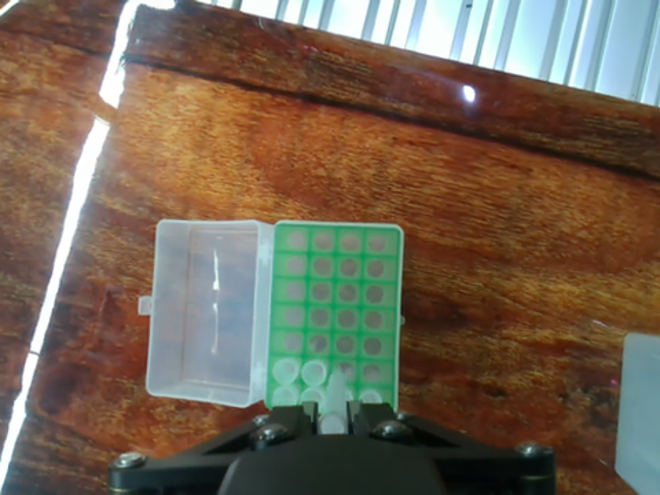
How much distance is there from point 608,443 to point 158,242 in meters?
0.401

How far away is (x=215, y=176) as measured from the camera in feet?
1.807

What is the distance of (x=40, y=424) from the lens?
550 millimetres

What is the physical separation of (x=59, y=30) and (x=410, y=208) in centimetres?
35.3

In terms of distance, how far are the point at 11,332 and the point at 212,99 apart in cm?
27.0

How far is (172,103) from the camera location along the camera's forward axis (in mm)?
556

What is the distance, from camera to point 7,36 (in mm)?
568

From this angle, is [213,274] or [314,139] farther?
[314,139]

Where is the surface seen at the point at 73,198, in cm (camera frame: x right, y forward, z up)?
(-22.7, 55.8, 4.3)

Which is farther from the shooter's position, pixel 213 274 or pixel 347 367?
pixel 213 274

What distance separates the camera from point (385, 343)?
0.399 meters

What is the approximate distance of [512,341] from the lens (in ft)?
1.734

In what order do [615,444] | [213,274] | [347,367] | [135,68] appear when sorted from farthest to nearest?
[135,68], [615,444], [213,274], [347,367]

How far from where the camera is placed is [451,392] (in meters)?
0.529

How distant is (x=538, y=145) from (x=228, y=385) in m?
0.327

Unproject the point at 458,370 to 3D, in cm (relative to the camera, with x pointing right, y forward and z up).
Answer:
(11.0, 53.0, -10.5)

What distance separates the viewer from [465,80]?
0.541 meters

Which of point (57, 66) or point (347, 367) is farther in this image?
point (57, 66)

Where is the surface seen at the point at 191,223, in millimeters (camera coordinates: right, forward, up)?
(-101, 454, 18)

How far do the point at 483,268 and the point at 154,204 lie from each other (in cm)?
29.3

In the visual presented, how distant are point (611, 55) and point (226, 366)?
41.7cm

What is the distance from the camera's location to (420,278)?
53.6 centimetres

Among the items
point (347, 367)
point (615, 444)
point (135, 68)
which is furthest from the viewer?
point (135, 68)
